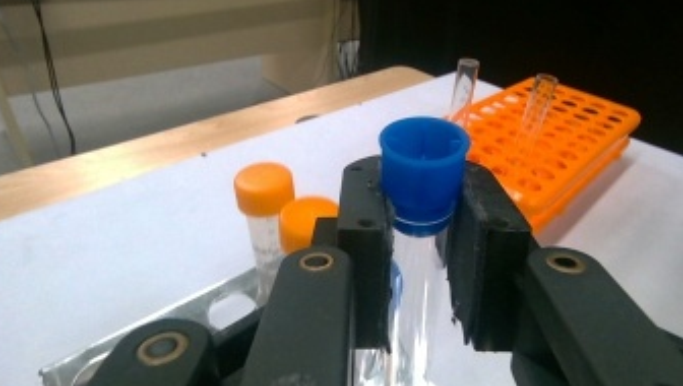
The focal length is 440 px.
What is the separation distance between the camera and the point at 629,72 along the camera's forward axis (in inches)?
37.88

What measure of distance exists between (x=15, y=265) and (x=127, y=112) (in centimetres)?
169.2

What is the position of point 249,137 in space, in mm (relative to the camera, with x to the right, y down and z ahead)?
(-100, -61, 486)

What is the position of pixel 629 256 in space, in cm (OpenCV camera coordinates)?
(21.8, 4.9, 32.0)

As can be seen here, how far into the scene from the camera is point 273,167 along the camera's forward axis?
0.162 metres

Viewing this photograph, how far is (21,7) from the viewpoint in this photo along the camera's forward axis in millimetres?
1204

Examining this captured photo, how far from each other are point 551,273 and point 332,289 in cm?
3.5

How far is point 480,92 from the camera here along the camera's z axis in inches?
22.56

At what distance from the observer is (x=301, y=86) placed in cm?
200.8

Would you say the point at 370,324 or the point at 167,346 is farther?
the point at 370,324

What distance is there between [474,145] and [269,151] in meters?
0.190

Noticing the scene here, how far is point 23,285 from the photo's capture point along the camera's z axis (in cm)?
27.8

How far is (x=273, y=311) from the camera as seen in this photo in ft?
0.208

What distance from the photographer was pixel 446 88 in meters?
0.582

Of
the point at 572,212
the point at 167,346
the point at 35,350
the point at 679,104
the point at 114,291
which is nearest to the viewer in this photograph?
the point at 167,346

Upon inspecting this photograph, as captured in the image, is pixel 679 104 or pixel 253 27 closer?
pixel 679 104

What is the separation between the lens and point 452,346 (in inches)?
9.90

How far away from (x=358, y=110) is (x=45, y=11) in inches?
46.44

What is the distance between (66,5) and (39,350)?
1343mm

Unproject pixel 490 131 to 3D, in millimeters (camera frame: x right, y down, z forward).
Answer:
(130, -54, 374)

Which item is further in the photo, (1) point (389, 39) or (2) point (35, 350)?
(1) point (389, 39)

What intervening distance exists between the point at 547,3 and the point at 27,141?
1.536 meters

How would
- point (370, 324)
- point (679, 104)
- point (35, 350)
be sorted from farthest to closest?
point (679, 104), point (35, 350), point (370, 324)
